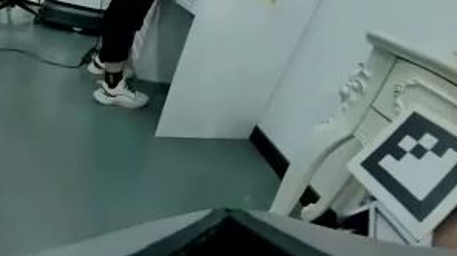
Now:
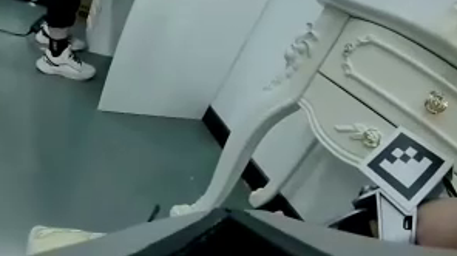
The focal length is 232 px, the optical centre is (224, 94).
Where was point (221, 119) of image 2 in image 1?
[269, 139]
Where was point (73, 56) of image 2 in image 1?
[127, 86]
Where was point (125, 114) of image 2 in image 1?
[180, 139]
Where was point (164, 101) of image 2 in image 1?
[215, 124]
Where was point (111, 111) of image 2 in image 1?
[168, 137]
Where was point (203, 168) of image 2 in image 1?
[257, 188]
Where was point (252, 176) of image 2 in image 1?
[308, 197]
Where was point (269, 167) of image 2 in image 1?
[322, 187]
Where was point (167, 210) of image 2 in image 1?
hidden
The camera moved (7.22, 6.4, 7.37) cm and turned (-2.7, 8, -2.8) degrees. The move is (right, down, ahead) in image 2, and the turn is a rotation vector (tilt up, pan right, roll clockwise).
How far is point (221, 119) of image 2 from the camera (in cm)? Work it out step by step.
Match in image 1: (269, 139)
Lens distortion: small
With the camera's turn undone = (269, 139) rotated by (2.7, -8, 2.8) degrees = (234, 128)
Parallax in x = 234 - 221 = 13 px
Pixels from centre = 234 - 224 = 10 px
Depth = (focal length * move right - pixels from centre * move ahead) / parallax = (232 * 7.22 - 10 * 7.37) / 13 = (1675.04 - 73.7) / 13 = 1601.34 / 13 = 123.2 cm
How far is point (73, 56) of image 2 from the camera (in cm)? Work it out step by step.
Match in image 1: (127, 86)
Lens distortion: too large to triangulate
Estimated depth ~ 102.3 cm
